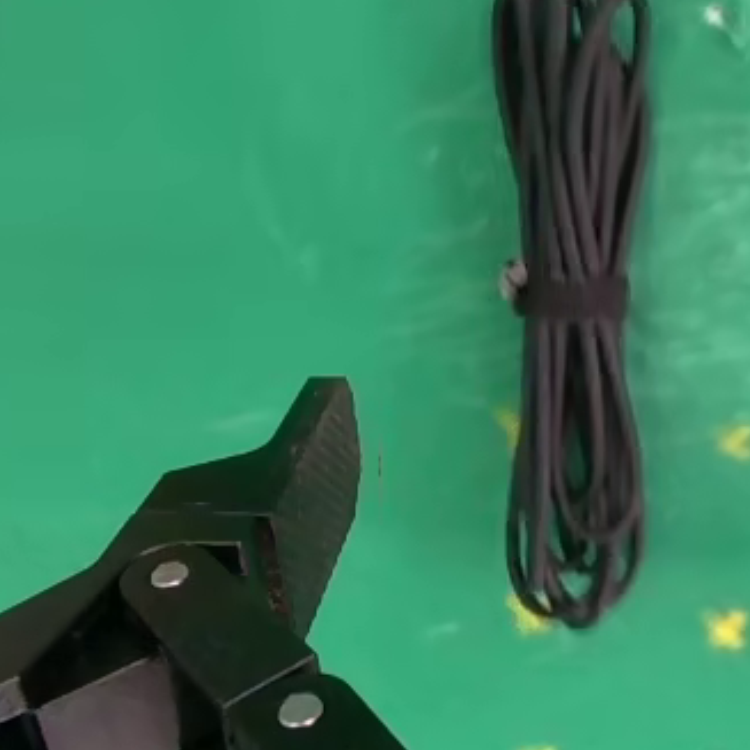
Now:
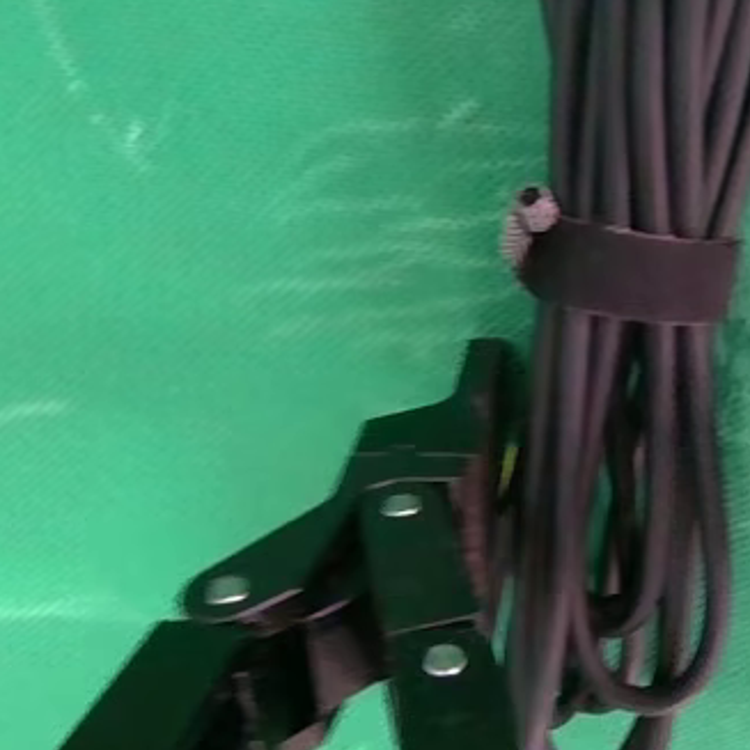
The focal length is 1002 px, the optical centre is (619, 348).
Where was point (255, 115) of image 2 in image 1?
[372, 237]
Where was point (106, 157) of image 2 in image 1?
[293, 268]
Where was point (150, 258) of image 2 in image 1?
[317, 322]
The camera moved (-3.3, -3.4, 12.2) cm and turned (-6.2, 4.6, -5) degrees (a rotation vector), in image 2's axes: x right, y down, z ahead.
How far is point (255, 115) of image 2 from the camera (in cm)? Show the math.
Match in image 1: (372, 237)
Lens distortion: small
With the camera's turn undone = (372, 237) rotated by (6.2, -4.6, 5) degrees = (295, 96)
Parallax in x = 295 - 255 = 40 px
Pixels from centre = 295 - 619 = -324 px
Depth = (focal length · move right - pixels from centre · move ahead) / parallax = (1002 · (-3.3) - (-324) · 12.2) / 40 = (-3306.6 - (-3952.8)) / 40 = 646.2 / 40 = 16.2 cm
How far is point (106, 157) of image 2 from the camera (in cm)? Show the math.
Match in image 1: (293, 268)
Lens distortion: small
With the camera's turn undone = (293, 268) rotated by (6.2, -4.6, 5) degrees = (209, 120)
Parallax in x = 209 - 106 = 103 px
Pixels from centre = 209 - 619 = -410 px
Depth = (focal length · move right - pixels from centre · move ahead) / parallax = (1002 · (-3.3) - (-410) · 12.2) / 103 = (-3306.6 - (-5002)) / 103 = 1695.4 / 103 = 16.5 cm
